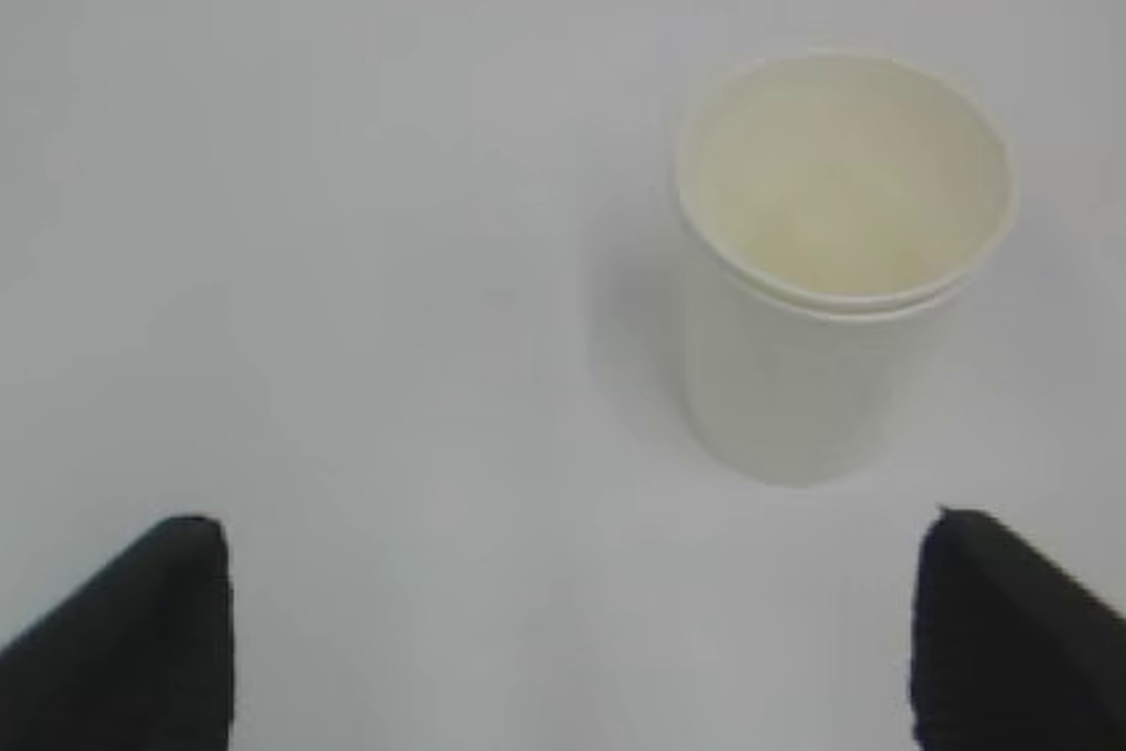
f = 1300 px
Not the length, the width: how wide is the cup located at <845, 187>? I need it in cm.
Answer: 6.1 centimeters
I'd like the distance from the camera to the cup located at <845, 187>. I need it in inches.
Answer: 12.0 inches
